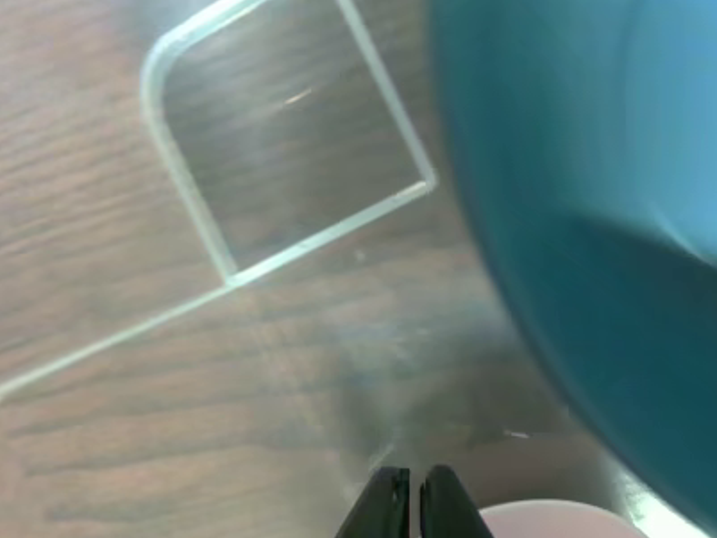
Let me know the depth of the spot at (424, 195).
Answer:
about 0.171m
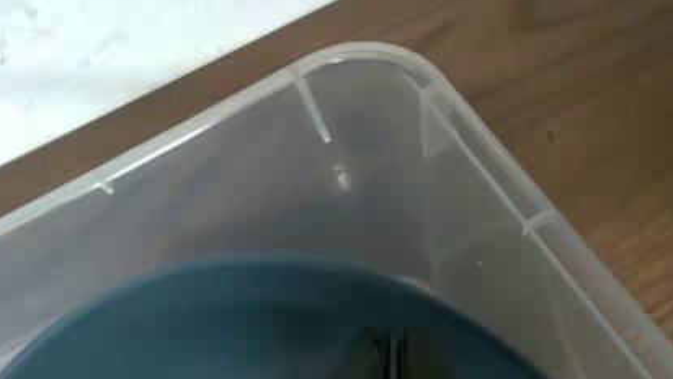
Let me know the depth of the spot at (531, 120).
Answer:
about 0.275m
